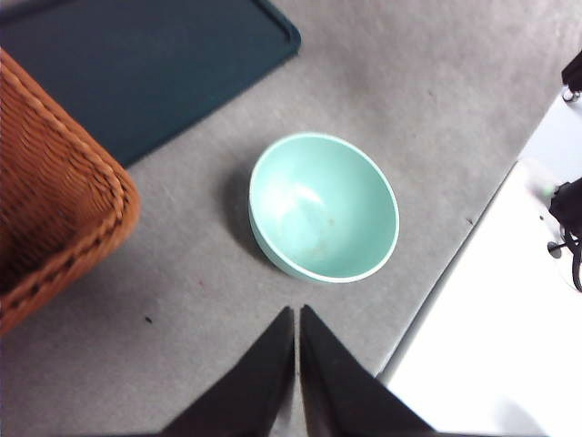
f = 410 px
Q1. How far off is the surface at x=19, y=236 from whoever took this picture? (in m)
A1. 0.270

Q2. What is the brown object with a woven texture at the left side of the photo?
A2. It appears to be a woven basket.

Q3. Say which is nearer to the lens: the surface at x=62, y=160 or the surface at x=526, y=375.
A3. surface at x=62, y=160

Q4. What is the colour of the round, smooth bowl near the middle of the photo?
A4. Pale teal or mint green.

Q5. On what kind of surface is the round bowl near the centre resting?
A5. A grey, speckled surface.

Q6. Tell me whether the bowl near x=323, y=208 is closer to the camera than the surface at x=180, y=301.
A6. No

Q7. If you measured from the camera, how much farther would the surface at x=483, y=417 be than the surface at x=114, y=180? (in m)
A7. 0.095

